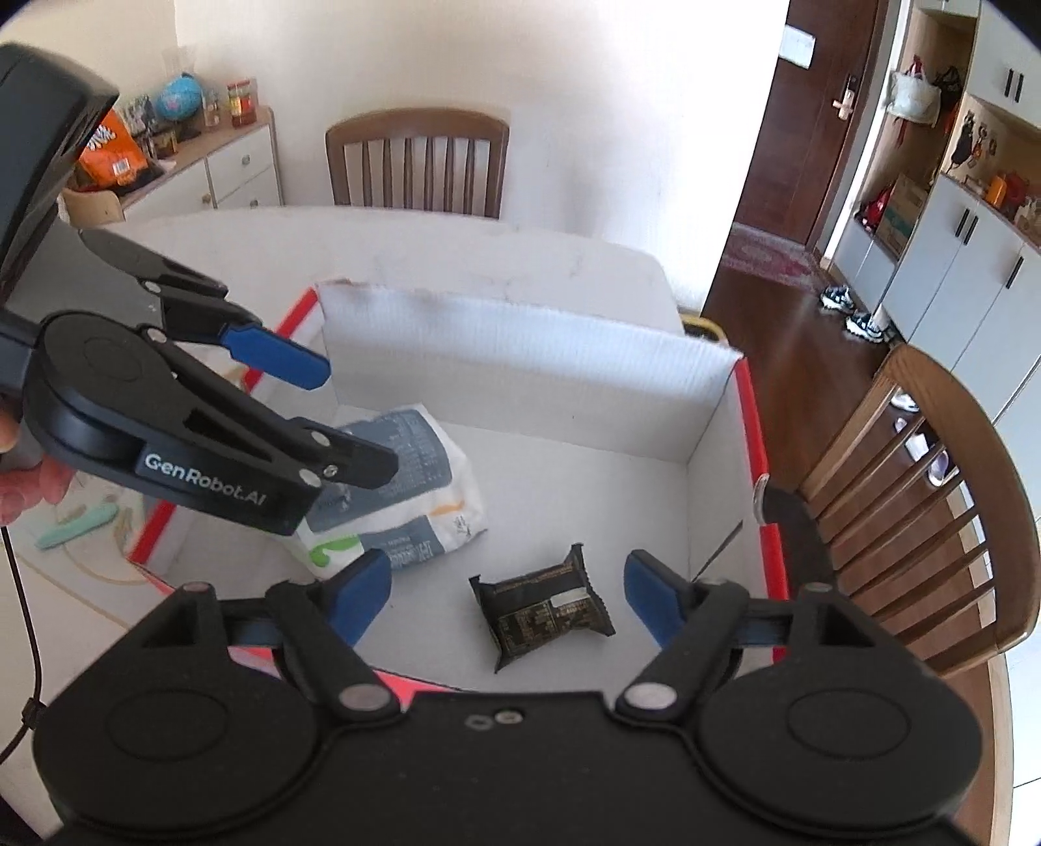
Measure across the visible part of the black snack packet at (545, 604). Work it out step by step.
Physical span ≈ 5.9 cm
Endpoints: (487, 623), (592, 589)
Apparent span = sqrt((592 - 487)^2 + (623 - 589)^2) = 110 px
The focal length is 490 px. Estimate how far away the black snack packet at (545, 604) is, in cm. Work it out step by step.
Distance from the camera = focal length * physical span / apparent span = 490 * 5.9 / 110 = 26.3 cm
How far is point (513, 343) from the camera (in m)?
0.296
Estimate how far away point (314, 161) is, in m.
1.110
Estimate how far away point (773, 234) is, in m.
2.449
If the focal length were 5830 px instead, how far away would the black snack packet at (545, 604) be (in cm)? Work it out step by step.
Distance from the camera = focal length * physical span / apparent span = 5830 * 5.9 / 110 = 312.7 cm
